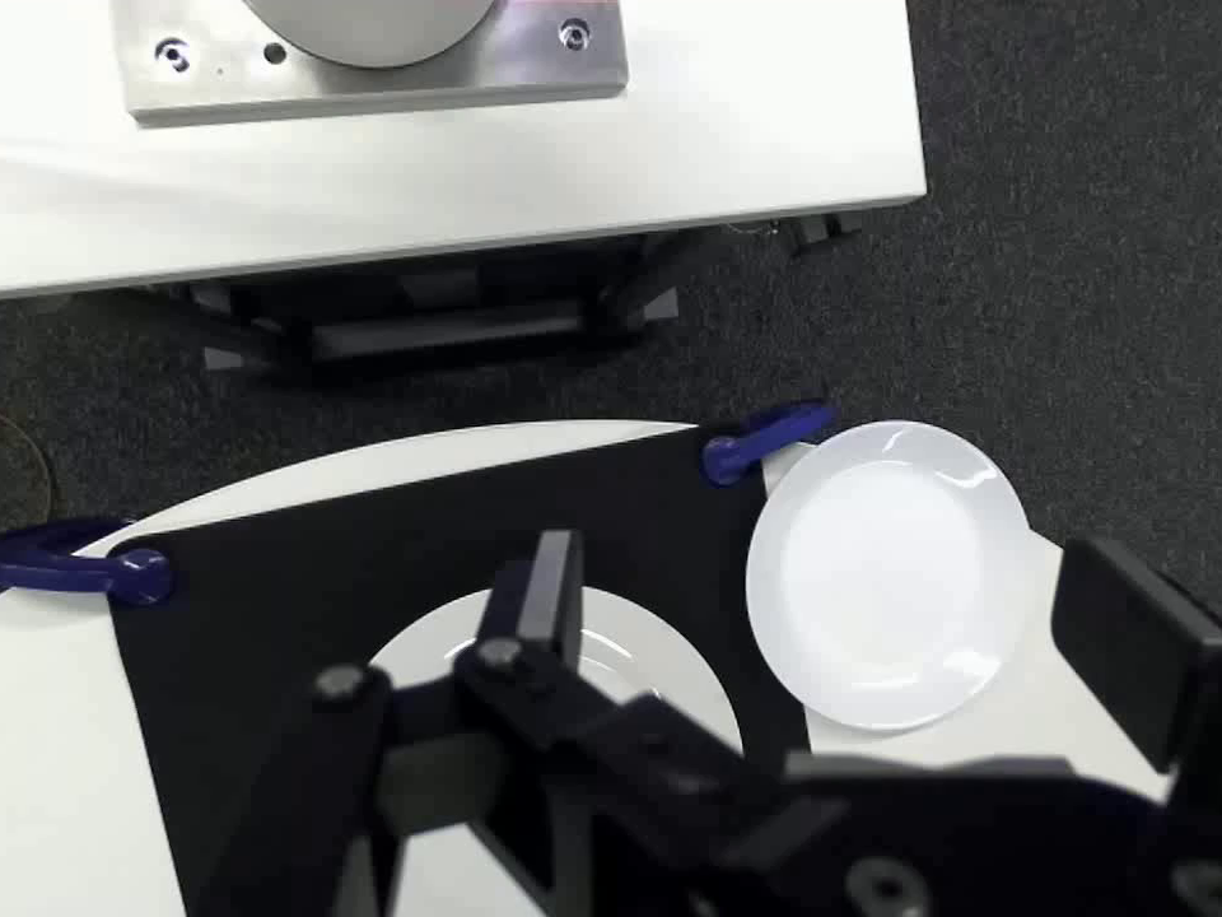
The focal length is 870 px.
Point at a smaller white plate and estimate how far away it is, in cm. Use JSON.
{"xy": [887, 552], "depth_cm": 54.6}
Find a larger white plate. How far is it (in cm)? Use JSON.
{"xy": [638, 657], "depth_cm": 50.4}
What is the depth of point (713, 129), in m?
0.495
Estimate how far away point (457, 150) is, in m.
0.469
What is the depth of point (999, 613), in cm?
55.5
